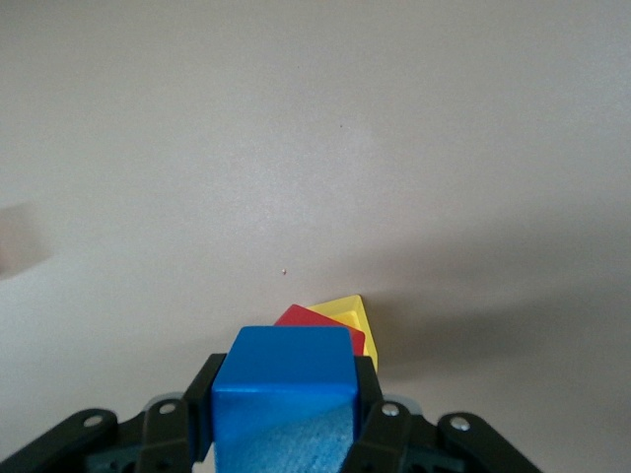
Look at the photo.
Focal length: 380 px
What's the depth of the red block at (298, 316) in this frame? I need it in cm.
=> 23.0 centimetres
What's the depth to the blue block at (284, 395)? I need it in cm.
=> 13.1 centimetres
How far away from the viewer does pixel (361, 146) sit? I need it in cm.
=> 27.4 centimetres
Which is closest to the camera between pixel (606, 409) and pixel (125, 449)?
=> pixel (125, 449)
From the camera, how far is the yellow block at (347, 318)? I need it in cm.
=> 25.0 centimetres
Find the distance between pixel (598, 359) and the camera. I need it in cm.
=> 25.7 centimetres
